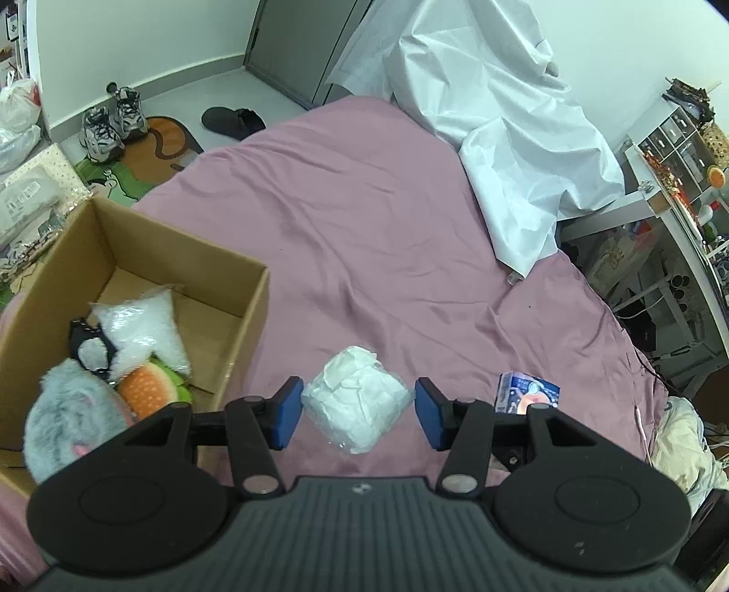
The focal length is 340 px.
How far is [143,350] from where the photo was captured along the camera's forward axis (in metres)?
0.189

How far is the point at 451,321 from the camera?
13.58 inches

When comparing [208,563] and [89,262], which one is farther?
[89,262]

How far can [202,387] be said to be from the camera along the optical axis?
228 mm

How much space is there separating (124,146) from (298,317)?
0.943 metres

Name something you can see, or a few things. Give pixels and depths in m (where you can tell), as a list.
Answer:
- burger plush [151, 387]: 0.190 m
- open cardboard box [248, 313]: 0.178 m
- wrinkled pink sheet [364, 227]: 0.358 m
- grey plush [68, 410]
- white cover [501, 136]: 0.517 m
- white bag [146, 328]: 0.194 m

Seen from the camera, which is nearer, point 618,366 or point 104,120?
point 618,366

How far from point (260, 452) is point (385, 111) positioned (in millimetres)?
542

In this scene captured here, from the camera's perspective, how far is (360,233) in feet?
1.155

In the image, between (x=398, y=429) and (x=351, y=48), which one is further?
(x=351, y=48)

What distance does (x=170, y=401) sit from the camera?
0.191 metres

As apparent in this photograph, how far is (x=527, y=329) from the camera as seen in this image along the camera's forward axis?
38.6 centimetres

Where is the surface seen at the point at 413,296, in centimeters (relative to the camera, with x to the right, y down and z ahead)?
(5.3, -0.9, 34.1)

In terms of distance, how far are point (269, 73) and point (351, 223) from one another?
1.213 metres

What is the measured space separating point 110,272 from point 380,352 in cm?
24.8

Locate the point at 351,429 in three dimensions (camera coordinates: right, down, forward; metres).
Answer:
(-0.004, 0.050, 0.129)

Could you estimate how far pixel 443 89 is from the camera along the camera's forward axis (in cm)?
48.7

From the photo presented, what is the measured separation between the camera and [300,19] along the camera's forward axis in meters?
0.897
